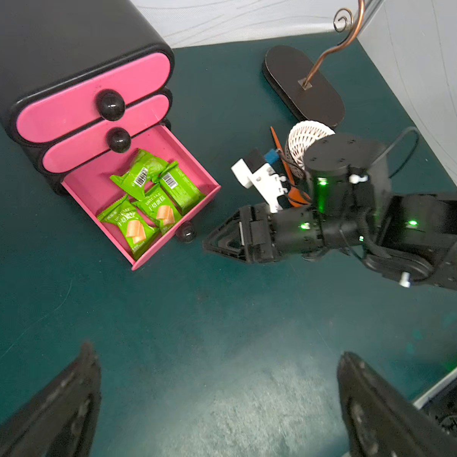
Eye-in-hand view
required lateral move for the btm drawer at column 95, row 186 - Left.
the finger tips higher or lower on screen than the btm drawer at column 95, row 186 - Lower.
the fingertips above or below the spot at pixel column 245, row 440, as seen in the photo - Above.
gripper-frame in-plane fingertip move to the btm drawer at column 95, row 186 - Left by 186mm, down by 37mm.
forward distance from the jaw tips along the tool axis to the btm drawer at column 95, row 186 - 297mm.
